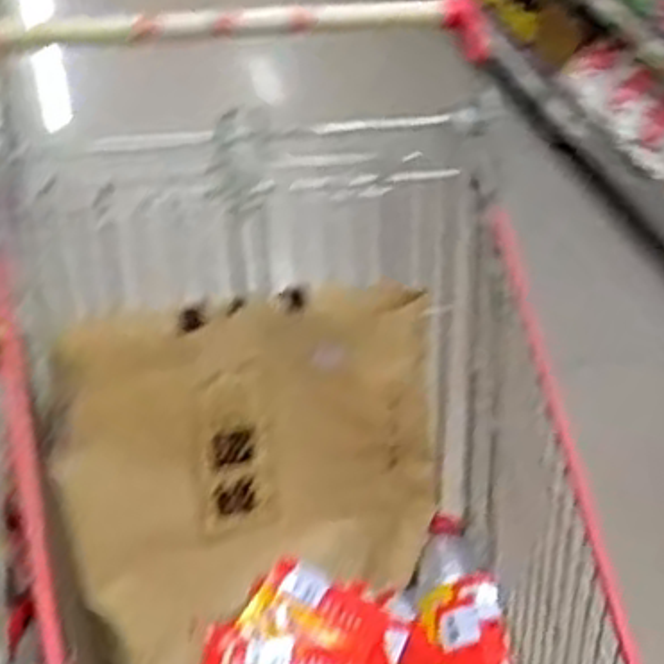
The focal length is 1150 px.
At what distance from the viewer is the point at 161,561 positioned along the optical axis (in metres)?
1.137

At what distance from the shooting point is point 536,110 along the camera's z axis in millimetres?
2688

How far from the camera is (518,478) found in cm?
104.9

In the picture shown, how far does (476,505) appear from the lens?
123.0 cm

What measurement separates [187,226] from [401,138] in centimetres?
22.4

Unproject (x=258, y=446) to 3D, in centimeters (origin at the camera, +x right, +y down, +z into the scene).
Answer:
(-7.2, 11.3, 114.7)

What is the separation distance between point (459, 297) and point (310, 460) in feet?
0.732

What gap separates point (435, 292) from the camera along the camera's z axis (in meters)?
1.169

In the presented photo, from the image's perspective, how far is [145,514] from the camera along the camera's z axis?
3.672ft

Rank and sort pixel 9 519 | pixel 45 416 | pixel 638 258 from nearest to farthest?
1. pixel 45 416
2. pixel 9 519
3. pixel 638 258

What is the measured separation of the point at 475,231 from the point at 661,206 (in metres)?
1.390

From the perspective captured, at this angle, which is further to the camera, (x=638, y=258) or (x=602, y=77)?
(x=602, y=77)

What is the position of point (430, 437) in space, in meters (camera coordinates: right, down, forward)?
(0.102, 0.109, 1.187)

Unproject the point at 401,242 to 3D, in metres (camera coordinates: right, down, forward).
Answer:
(0.071, -0.090, 1.156)

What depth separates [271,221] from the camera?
1131 mm

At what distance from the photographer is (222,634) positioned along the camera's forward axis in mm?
1121

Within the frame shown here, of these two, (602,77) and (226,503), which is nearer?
(226,503)

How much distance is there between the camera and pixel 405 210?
1.136m

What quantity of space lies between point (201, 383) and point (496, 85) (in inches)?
71.39

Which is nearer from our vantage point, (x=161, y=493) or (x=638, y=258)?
(x=161, y=493)

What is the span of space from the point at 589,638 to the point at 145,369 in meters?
0.465

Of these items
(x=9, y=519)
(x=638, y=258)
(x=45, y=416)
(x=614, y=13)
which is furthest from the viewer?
(x=614, y=13)

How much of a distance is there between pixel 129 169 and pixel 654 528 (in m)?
1.261
